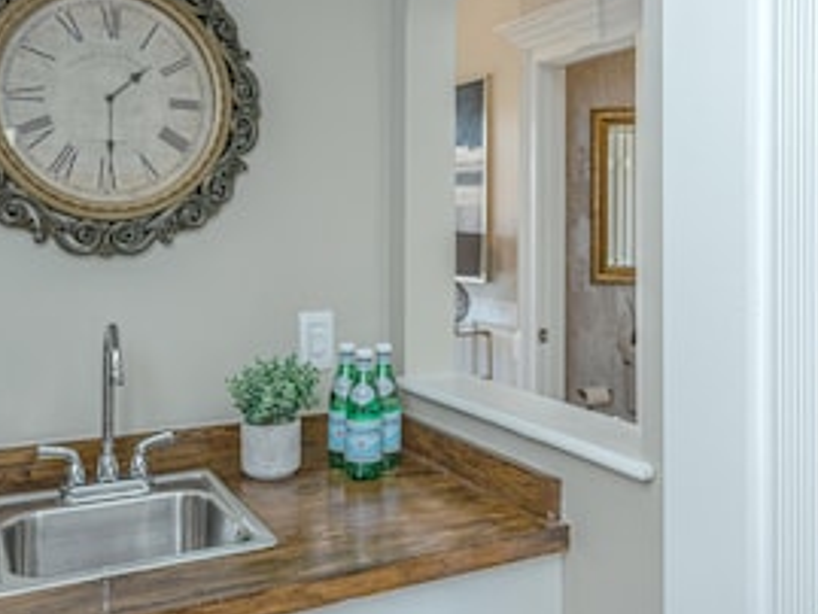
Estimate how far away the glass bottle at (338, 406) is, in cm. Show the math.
Edge pixels: (345, 343), (332, 468)
True size ≈ 24.5 cm
Apparent size = √((345 - 332)² + (468 - 343)²) = 126 px
Focal length ≈ 960 px
Depth = focal length × true size / apparent size = 960 × 24.5 / 126 = 186.7 cm
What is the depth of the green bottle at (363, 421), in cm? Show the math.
Edge pixels: (363, 348), (363, 480)
True size ≈ 25.3 cm
Apparent size = 480 - 348 = 132 px
Depth = focal length × true size / apparent size = 960 × 25.3 / 132 = 184.0 cm
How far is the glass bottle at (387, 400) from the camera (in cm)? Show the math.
Edge pixels: (385, 343), (395, 469)
True size ≈ 24.6 cm
Apparent size = √((395 - 385)² + (469 - 343)²) = 126 px
Depth = focal length × true size / apparent size = 960 × 24.6 / 126 = 187.4 cm
